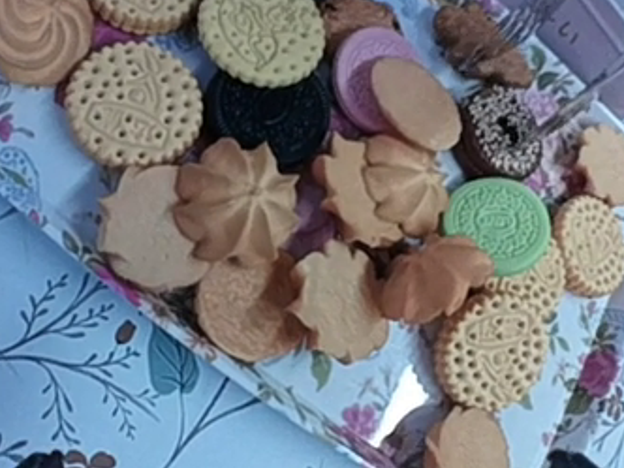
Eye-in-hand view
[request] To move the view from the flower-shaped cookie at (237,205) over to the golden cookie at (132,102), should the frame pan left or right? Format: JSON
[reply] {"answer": "left"}
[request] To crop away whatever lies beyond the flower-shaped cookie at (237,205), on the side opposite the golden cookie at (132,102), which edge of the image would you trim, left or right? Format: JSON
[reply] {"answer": "right"}
